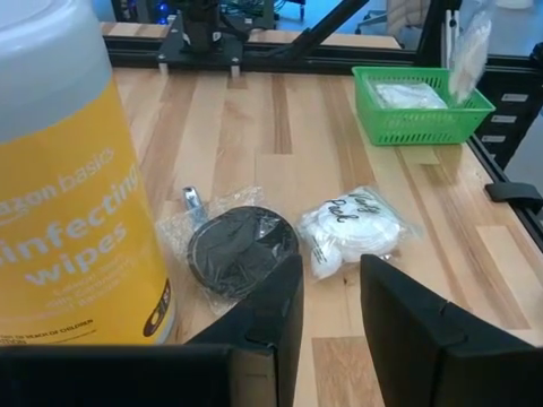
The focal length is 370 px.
Along the optical axis, what's the offset from the spot at (375, 257) to the spot at (525, 147)?
A: 1000 millimeters
B: 1812 millimeters
C: 3285 millimeters
B

Does the spot at (466, 233) or the spot at (17, 222) sit farther from the camera?
A: the spot at (17, 222)
B: the spot at (466, 233)
B

Along the viewing direction, how far away is the spot at (384, 131)?
A: 429 millimeters
B: 212 millimeters
C: 105 millimeters
D: 52 millimeters
A

Need depth of the spot at (241, 118) from the camera.
A: 282 millimeters
B: 164 millimeters
C: 485 millimeters
C

Give me the depth of the spot at (284, 88).
A: 549 millimeters
B: 295 millimeters
C: 158 millimeters
D: 85 millimeters
A

